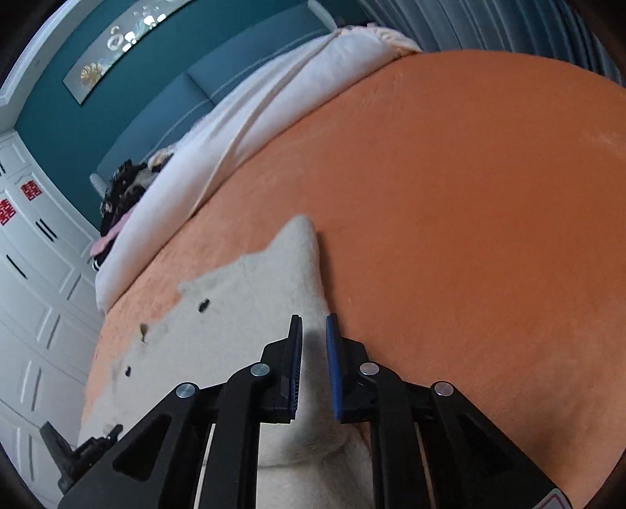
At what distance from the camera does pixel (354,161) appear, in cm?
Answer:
29.0 centimetres
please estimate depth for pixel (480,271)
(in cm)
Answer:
12.2 centimetres
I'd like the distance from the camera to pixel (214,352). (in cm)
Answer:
20.0 centimetres
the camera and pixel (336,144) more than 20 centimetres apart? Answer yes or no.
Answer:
Yes
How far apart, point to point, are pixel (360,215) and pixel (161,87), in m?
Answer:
1.661 metres
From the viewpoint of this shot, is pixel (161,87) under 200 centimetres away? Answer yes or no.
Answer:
Yes
